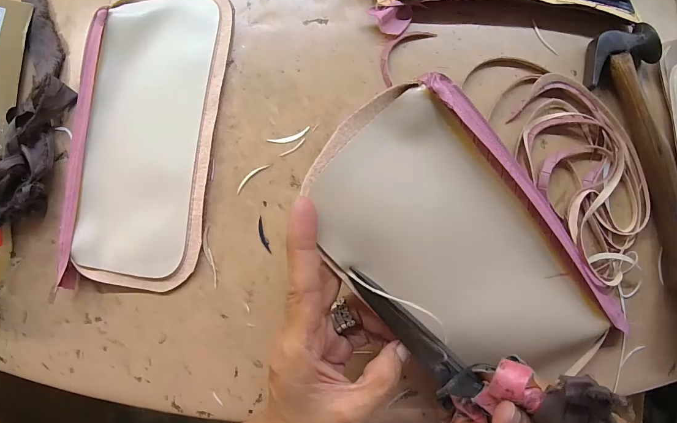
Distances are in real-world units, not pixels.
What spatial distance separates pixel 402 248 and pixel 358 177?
0.04m

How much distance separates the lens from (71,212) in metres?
0.23

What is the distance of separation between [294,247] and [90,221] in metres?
0.18

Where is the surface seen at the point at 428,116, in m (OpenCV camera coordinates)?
(0.048, -0.050, 0.190)

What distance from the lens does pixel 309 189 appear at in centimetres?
17.4

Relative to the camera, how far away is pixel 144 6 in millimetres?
232

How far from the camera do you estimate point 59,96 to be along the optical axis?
0.23 meters

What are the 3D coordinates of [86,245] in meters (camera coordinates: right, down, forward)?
(-0.185, 0.021, 0.232)

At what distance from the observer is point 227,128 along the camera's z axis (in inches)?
9.43

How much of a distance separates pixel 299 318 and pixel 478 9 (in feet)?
0.76

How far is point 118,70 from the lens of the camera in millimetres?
233

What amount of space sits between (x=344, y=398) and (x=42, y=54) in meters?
0.38

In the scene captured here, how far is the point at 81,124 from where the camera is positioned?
0.23 m

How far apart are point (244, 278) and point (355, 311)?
0.08 m

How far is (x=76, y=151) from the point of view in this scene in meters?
0.23

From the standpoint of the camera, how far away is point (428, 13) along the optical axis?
227mm

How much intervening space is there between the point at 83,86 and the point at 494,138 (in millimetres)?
289

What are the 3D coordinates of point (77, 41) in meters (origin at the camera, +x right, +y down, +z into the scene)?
(-0.229, -0.163, 0.254)
